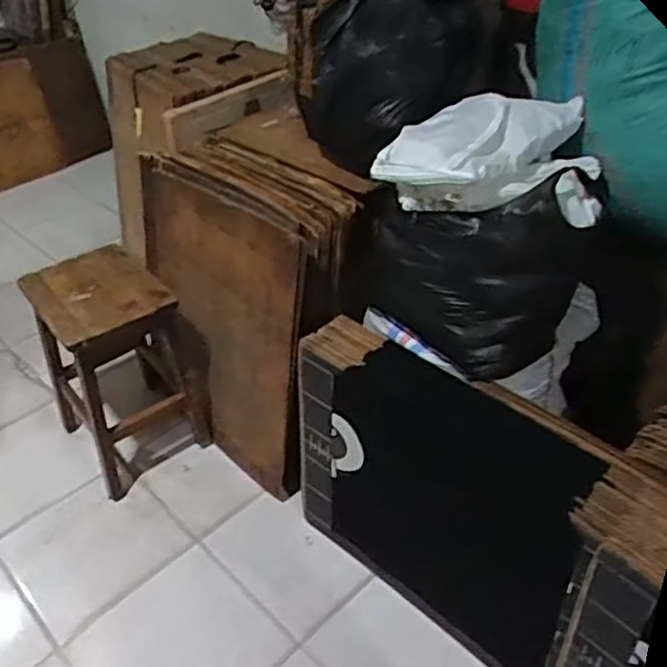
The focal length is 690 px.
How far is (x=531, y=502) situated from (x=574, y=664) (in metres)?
0.296

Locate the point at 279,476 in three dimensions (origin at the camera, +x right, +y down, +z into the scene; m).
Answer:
(-0.149, 0.394, 1.888)

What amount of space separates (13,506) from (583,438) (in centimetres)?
168.8

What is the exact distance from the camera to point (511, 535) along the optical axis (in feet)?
4.588

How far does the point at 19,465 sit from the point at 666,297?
1867mm

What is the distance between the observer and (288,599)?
5.566 ft

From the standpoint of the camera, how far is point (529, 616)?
1400mm

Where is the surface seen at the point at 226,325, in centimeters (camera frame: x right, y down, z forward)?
(-28.6, -2.0, 182.7)

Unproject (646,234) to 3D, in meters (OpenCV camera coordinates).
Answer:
(0.583, -0.185, 1.280)

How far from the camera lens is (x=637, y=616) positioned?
43.01 inches

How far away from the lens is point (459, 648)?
154.4cm

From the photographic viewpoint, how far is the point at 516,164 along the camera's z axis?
1.285 metres

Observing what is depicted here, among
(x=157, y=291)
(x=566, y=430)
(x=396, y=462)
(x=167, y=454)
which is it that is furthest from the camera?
(x=167, y=454)

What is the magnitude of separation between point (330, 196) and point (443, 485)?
27.66 inches

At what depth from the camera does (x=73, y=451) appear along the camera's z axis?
2170 millimetres

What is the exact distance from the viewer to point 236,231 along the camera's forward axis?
1652 mm

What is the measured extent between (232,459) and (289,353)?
0.504 m

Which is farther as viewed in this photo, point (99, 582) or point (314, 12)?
point (99, 582)

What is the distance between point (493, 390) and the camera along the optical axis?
4.439 feet

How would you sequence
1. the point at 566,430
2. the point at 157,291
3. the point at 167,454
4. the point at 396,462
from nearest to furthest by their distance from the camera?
the point at 566,430, the point at 396,462, the point at 157,291, the point at 167,454

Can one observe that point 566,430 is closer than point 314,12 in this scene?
Yes

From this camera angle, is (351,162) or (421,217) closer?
(421,217)

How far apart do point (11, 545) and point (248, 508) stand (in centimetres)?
62.3
